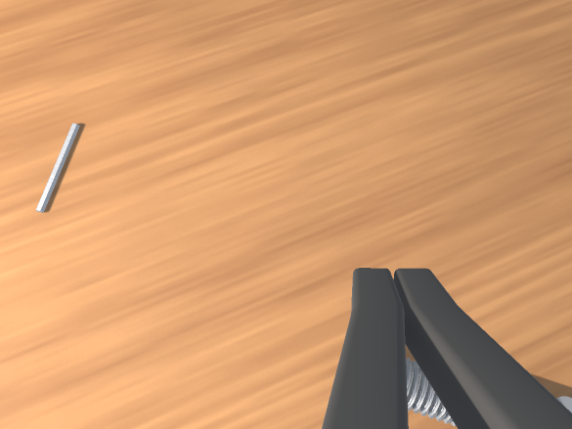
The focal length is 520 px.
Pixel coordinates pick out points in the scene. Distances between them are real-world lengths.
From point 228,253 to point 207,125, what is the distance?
0.208ft

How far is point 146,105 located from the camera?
0.829 ft

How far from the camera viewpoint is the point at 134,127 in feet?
0.818

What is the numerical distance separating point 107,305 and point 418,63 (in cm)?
19.1

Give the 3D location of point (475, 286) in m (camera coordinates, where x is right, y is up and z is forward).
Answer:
(0.087, -0.033, 0.239)

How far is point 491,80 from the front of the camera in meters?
0.268

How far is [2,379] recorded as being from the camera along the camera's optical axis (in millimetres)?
217

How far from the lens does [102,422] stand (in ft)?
0.704

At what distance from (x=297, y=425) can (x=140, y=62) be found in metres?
0.185

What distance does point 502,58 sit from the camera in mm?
272

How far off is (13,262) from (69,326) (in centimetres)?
3.8

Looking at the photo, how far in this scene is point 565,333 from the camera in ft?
0.773

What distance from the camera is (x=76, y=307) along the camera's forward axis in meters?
0.226

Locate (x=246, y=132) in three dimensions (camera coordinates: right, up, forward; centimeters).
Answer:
(-1.9, 4.0, 25.2)

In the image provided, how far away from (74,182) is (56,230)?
23 mm

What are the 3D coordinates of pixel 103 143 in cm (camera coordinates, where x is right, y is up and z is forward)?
(-8.6, 3.3, 24.6)

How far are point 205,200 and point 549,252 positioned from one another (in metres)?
0.163

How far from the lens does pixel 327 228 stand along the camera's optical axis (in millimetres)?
242
